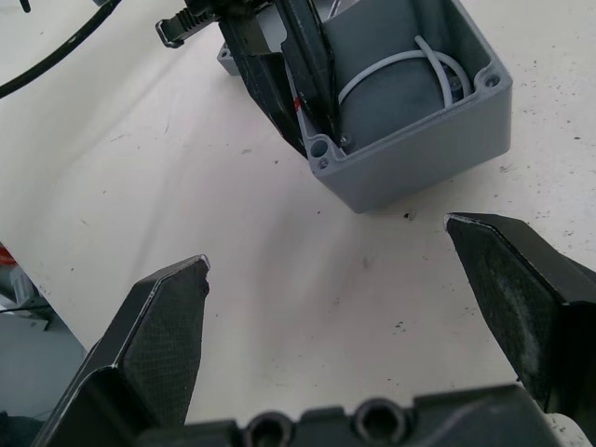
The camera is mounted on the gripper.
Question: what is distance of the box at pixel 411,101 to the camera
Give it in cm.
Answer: 15.8cm or so.

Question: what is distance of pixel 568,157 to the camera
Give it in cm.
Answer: 14.7cm or so.

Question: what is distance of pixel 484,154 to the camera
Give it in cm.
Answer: 12.8cm or so.

